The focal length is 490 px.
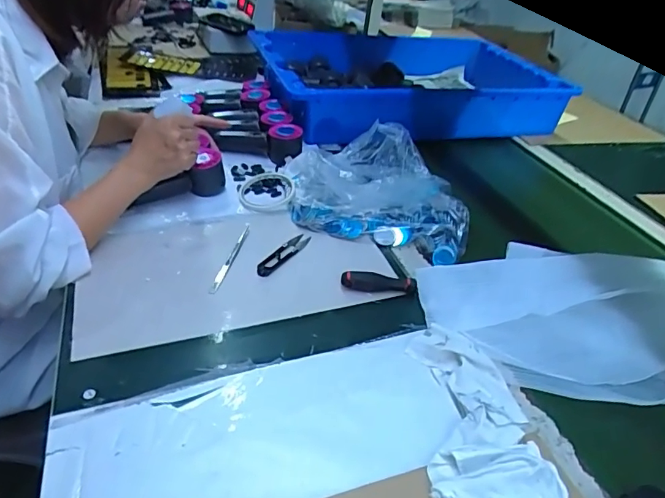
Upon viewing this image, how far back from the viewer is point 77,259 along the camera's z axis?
569 mm

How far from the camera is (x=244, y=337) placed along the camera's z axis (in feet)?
1.73

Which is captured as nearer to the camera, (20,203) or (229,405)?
(229,405)

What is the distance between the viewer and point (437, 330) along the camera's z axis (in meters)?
0.53

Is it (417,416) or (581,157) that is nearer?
(417,416)

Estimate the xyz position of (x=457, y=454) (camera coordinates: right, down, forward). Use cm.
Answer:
(10.5, 17.2, 41.1)

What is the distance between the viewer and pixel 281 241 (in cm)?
65.8

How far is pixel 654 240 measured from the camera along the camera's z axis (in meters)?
0.81

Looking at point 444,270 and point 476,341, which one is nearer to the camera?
point 476,341

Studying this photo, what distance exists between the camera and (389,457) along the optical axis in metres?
0.42

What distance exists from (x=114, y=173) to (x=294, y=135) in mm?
304

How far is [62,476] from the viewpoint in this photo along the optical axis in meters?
0.40

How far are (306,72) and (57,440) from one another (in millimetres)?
919

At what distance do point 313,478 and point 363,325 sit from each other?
19.0 cm

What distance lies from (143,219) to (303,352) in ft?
1.04

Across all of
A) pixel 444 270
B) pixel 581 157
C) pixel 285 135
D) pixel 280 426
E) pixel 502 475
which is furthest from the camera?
pixel 581 157

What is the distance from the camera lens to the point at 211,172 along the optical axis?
730 mm

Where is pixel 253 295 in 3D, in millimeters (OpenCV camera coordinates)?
(-93, 55, 578)

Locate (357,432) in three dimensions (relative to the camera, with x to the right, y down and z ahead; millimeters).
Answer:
(23, 165, 441)

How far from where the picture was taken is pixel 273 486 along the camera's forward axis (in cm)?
39.6

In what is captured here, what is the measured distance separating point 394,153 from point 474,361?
381mm

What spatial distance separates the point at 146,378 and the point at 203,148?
1.300 feet

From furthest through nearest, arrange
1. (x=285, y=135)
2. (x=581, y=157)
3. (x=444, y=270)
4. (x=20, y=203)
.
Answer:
(x=581, y=157) > (x=285, y=135) > (x=444, y=270) > (x=20, y=203)
